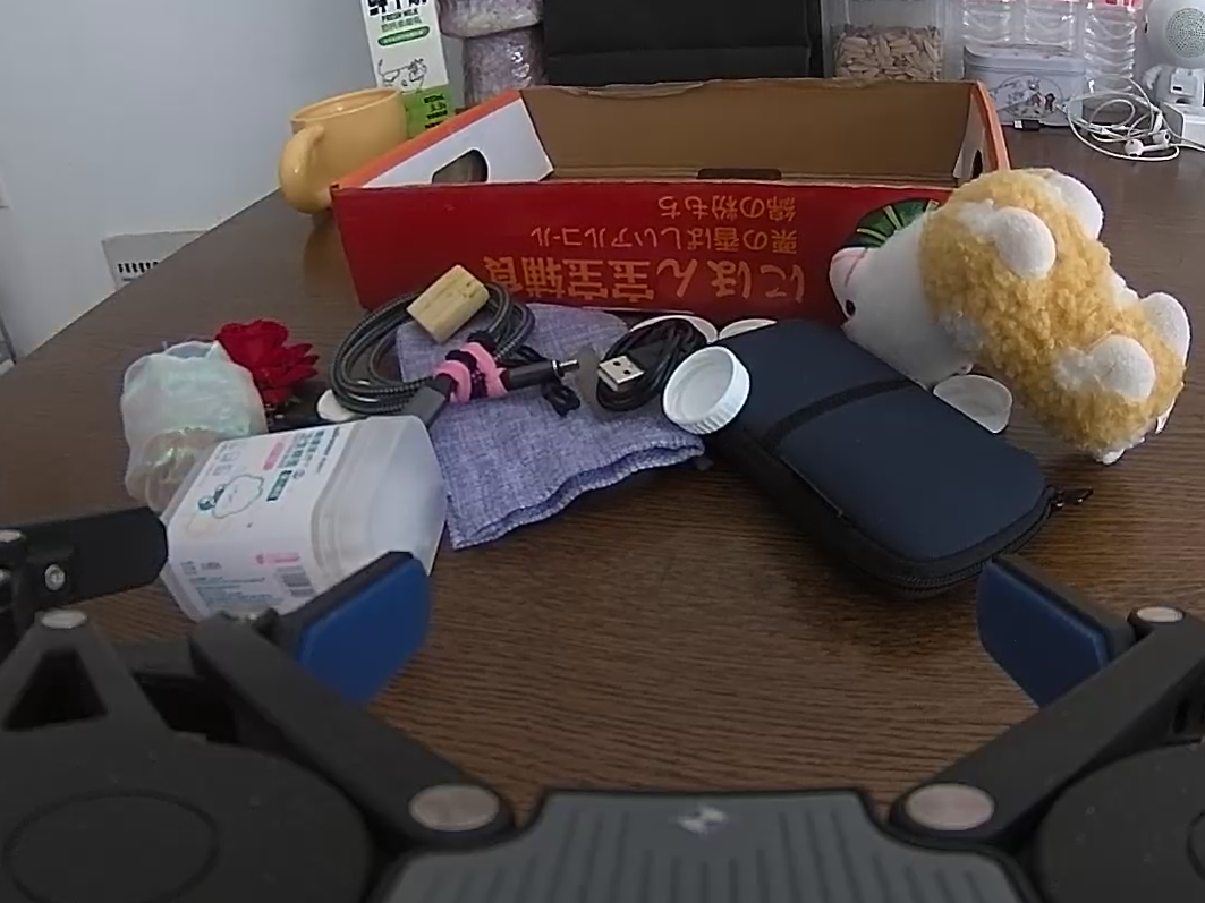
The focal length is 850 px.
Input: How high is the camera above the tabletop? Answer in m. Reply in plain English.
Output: It's 0.181m up.
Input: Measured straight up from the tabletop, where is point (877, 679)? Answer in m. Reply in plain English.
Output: It's 0.000m up.
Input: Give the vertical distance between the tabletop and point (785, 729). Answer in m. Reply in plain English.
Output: It's 0.000m up.
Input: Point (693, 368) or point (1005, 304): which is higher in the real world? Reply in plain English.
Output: It's point (1005, 304).
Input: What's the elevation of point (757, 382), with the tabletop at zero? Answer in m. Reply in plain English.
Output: It's 0.032m up.
